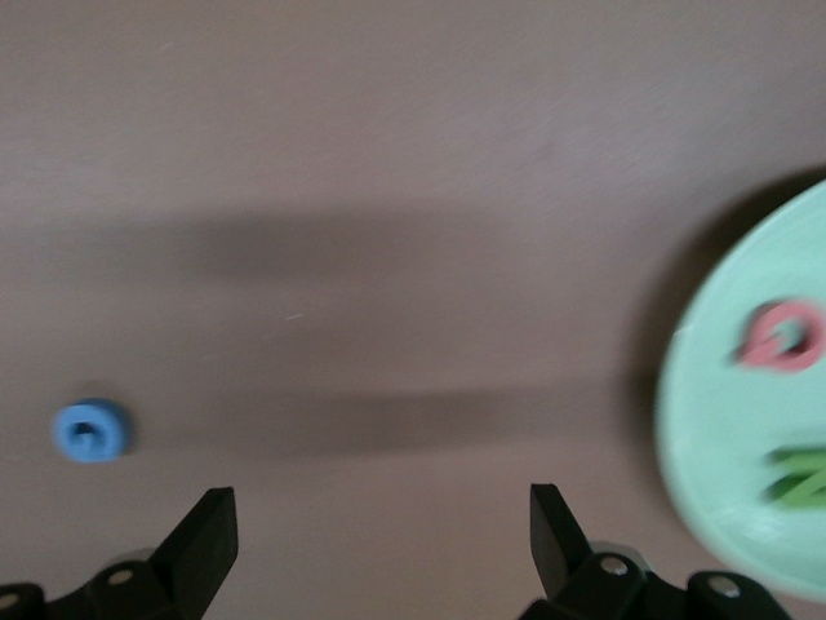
- is the gripper right of the red letter at x=785, y=336? Write 1 for yes and 0 for no.
= 0
- what side of the green letter at x=800, y=475 is the gripper on, horizontally speaking, in this image?
= left
- In the wrist camera image, which vertical direction is the red letter at x=785, y=336 from the green letter at x=800, y=475? Reply with down or up.
= up
